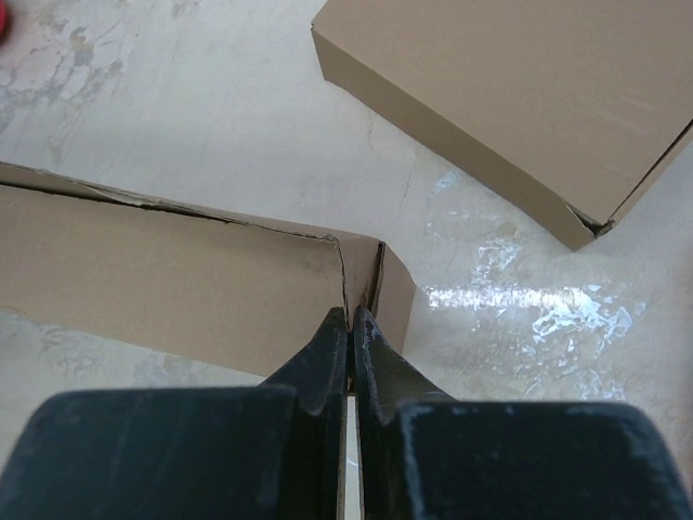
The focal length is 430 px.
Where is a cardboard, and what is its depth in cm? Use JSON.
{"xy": [210, 286], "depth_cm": 18.3}
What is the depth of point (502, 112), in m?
0.282
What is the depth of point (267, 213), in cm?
37.8
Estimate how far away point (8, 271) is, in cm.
20.7
